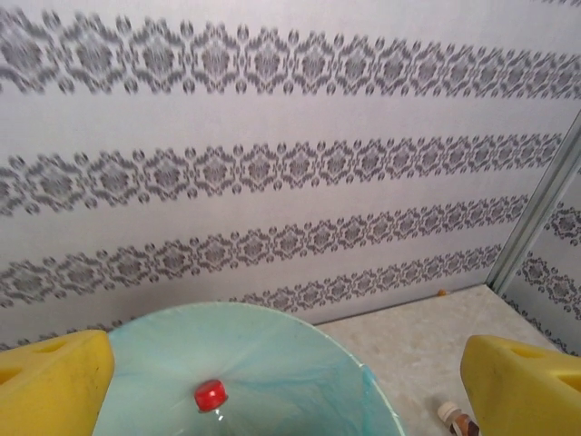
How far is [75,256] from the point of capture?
1.479ft

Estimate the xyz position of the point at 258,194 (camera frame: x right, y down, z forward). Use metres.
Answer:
(-0.037, -0.037, 0.505)

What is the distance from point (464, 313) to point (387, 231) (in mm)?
296

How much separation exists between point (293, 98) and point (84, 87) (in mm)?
232

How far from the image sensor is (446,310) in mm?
773

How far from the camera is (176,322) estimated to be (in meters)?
0.322

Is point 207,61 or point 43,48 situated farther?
point 207,61

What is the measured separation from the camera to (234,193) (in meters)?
0.489

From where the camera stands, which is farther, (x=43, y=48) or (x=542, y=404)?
(x=43, y=48)

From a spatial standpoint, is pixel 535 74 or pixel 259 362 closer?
pixel 259 362

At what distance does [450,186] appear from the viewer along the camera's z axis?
650 millimetres

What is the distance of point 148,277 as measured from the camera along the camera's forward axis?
510 millimetres

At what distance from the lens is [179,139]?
42.1 centimetres

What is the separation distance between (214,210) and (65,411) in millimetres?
421

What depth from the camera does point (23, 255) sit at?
0.424 meters

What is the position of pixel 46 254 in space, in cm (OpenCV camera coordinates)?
(-29.2, 4.1, 43.5)

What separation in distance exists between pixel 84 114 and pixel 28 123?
52mm

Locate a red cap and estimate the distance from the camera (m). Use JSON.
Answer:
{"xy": [210, 395], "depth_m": 0.356}
